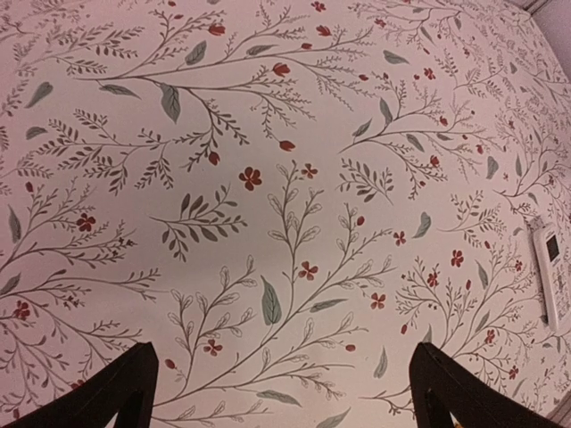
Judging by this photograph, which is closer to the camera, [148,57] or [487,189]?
[148,57]

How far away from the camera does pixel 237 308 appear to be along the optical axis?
201 millimetres

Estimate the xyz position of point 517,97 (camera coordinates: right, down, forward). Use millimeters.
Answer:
(338, -162, 330)

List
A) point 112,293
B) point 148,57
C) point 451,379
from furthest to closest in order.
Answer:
1. point 148,57
2. point 112,293
3. point 451,379

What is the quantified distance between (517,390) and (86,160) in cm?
49.0

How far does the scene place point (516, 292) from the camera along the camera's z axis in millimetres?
258

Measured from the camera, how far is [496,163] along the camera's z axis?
28.5cm

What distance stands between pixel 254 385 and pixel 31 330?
0.575 ft

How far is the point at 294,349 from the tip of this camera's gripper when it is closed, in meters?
0.120

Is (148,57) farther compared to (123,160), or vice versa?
(148,57)

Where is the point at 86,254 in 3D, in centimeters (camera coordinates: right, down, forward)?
(-14.0, 3.2, 18.6)

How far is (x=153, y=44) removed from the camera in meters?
0.229

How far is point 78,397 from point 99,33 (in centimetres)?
29.9

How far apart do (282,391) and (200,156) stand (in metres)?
0.183

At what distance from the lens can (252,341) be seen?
19.8cm

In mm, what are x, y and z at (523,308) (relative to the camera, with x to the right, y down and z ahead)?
(271, 111, 257)

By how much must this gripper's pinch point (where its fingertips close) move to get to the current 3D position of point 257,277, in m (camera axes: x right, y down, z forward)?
(-0.018, -0.005, 0.116)

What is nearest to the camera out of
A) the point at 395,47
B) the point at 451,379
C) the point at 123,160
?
the point at 451,379

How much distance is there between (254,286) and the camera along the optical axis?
0.207 m

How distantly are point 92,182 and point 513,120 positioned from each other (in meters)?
0.474

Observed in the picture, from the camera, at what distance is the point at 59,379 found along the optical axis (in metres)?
0.160

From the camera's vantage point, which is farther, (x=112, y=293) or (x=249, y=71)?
(x=249, y=71)

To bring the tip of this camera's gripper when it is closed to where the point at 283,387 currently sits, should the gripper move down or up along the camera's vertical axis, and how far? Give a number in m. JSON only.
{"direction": "down", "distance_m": 0.076}

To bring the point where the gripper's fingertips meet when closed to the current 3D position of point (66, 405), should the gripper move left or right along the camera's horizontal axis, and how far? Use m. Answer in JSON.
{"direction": "left", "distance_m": 0.053}

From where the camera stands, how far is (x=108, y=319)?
0.180 metres

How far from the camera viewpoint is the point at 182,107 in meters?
0.223

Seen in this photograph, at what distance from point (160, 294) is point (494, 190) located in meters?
0.335
